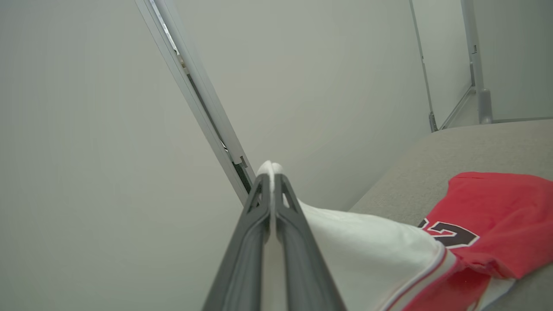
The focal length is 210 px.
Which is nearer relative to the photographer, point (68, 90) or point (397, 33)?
point (68, 90)

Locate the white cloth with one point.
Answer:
(267,168)

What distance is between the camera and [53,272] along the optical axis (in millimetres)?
369

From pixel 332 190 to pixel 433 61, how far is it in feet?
2.545

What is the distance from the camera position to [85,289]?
15.63 inches

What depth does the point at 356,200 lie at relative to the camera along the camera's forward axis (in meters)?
0.843

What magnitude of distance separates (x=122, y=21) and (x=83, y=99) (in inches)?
7.10

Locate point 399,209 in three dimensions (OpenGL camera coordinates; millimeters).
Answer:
(216, -75, -370)

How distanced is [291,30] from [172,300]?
800mm

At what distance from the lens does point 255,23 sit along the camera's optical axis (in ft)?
1.844

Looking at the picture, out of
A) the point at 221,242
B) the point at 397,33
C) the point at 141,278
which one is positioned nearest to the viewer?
the point at 141,278

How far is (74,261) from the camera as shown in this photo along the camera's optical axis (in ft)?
1.271

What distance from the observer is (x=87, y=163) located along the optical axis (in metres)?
0.397

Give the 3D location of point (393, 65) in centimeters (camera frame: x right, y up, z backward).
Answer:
(50.5, 44.5, -89.9)

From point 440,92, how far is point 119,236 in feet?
4.479

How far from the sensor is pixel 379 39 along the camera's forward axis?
0.826 metres

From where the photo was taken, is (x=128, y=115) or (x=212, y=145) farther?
(x=212, y=145)

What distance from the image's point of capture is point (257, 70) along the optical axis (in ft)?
1.904
